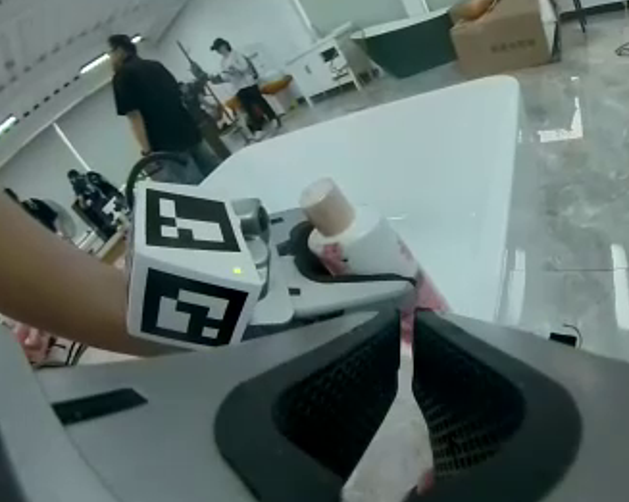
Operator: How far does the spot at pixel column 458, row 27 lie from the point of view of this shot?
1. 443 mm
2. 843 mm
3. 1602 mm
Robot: 3
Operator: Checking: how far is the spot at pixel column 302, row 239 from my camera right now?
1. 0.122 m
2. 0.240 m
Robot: 2
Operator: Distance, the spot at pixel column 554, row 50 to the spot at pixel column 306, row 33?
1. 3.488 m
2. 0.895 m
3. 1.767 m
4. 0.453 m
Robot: 1
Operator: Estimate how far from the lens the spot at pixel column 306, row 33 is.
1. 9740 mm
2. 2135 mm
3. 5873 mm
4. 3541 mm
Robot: 4
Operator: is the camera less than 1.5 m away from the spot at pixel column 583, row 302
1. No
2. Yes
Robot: 2
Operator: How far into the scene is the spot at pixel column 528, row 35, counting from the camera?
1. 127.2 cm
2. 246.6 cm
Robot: 1
